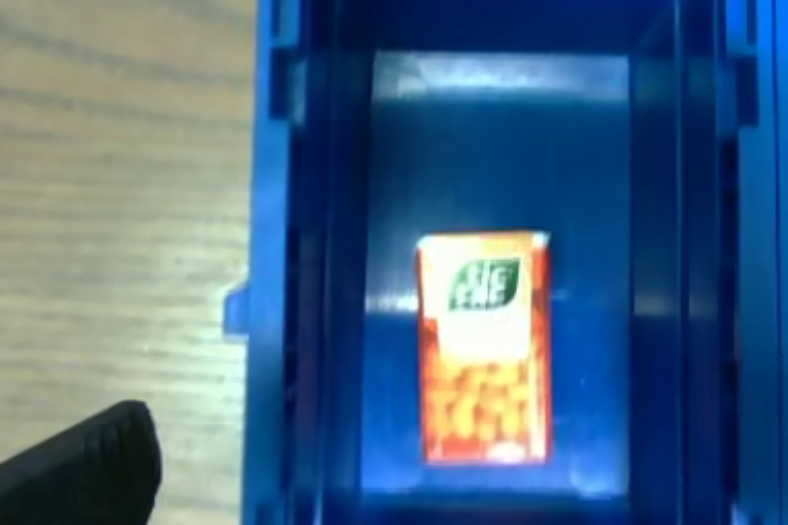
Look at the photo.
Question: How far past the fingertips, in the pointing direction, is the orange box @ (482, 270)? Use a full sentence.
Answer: In the pointing direction, the distance still to close between the jaws and the orange box @ (482, 270) is 6.6 centimeters.

